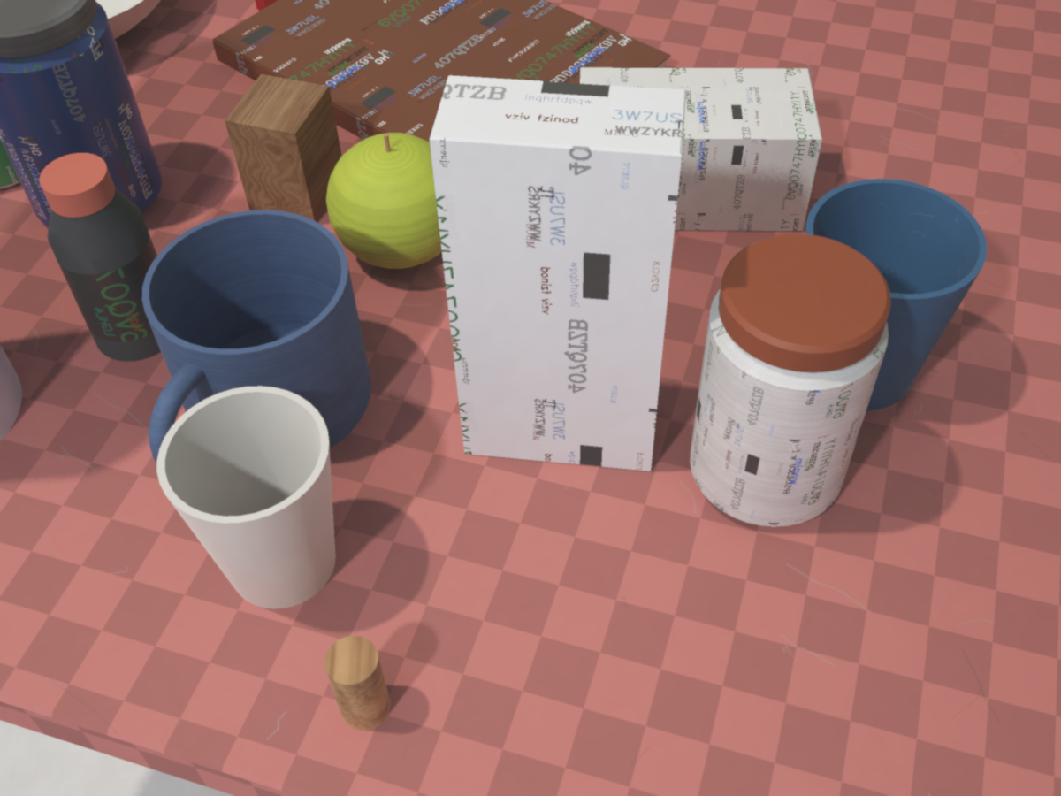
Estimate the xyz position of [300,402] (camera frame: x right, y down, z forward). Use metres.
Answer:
(-0.093, 0.002, 0.465)

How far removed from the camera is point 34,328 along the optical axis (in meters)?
0.609

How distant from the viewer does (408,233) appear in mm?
589

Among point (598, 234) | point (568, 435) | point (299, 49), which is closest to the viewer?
point (598, 234)

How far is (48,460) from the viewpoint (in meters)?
0.553

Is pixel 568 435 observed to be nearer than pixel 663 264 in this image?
No

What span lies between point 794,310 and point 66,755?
3.138ft

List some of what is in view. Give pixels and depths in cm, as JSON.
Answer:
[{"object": "block", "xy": [285, 145], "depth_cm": 61.4}, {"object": "cylinder", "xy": [357, 682], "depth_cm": 43.2}]

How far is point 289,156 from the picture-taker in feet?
2.032

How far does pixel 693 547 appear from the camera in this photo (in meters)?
0.514

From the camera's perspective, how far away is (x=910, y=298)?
48.5cm

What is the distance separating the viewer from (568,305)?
18.18 inches

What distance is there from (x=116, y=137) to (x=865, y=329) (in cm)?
40.9

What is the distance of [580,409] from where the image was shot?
0.511m

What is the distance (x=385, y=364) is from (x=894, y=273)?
0.841 ft

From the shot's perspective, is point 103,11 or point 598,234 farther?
point 103,11

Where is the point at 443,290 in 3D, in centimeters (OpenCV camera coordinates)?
(-4.7, -5.8, 62.0)

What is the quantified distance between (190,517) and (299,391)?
0.096m
